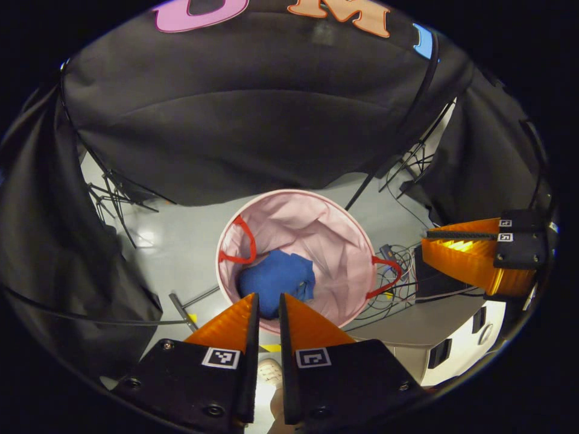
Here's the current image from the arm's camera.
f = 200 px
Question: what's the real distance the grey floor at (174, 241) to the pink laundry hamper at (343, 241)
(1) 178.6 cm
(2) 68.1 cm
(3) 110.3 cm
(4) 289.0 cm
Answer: (2)

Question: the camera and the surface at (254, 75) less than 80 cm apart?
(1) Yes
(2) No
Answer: (1)

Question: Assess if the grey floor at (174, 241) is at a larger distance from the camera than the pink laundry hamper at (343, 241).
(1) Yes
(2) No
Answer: (1)

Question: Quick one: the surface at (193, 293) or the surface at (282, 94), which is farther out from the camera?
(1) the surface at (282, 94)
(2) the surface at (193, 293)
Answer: (2)

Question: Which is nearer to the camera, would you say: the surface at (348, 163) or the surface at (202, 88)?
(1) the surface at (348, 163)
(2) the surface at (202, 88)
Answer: (2)

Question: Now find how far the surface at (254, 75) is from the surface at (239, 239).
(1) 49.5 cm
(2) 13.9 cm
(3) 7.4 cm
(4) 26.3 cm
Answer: (1)

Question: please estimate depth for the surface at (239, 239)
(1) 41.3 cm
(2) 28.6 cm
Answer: (1)

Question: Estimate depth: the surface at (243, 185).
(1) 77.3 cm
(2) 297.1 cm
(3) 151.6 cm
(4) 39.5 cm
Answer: (1)

